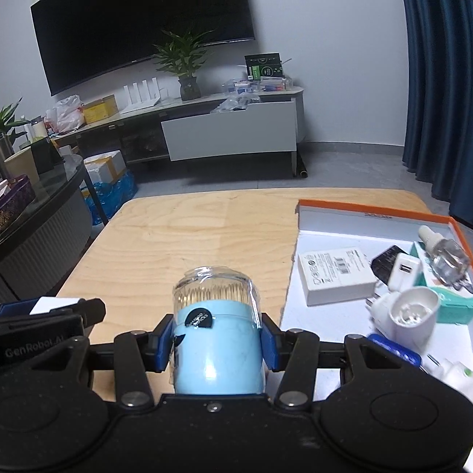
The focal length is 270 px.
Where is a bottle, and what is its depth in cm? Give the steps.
Position in the image: (217, 316)
Edge pixels: (173, 330), (260, 330)
Apparent size = 260 − 173 = 87 px
Real size ≈ 3.9 cm
Depth = focal length × real size / apparent size = 270 × 3.9 / 87 = 12.1 cm
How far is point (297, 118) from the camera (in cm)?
106.8
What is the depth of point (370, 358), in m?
0.076
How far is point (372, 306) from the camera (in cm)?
22.2
